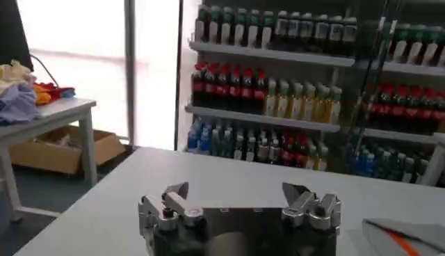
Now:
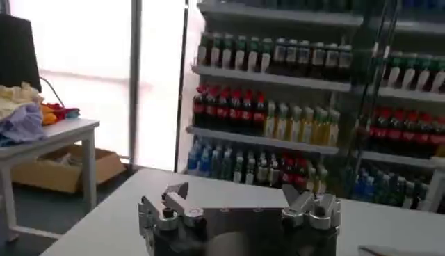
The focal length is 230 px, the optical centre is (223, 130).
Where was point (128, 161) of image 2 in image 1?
[127, 142]
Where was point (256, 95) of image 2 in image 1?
[256, 72]
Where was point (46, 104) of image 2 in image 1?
[40, 84]
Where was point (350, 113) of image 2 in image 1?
[353, 89]
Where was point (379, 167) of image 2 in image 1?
[380, 144]
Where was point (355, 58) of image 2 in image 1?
[360, 32]
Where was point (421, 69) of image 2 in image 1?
[429, 42]
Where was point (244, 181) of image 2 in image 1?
[244, 159]
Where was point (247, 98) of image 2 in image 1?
[247, 75]
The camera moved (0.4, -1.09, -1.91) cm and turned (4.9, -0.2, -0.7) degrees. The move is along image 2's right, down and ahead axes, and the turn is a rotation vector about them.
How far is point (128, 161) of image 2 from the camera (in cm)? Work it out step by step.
Same point in image 1: (127, 142)
Lens distortion: small
With the camera's turn undone = (127, 142) rotated by (-4.9, 0.2, 0.7) degrees = (127, 161)
Parallax in x = 127 − 128 = -1 px, too small to triangulate
Depth ≈ 217.9 cm
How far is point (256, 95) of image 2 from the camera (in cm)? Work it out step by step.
Same point in image 1: (256, 72)
Lens distortion: small
With the camera's turn undone = (256, 72) rotated by (-4.9, 0.2, 0.7) degrees = (257, 93)
Parallax in y = 93 − 95 = -2 px, too small to triangulate
Depth ≈ 144.1 cm
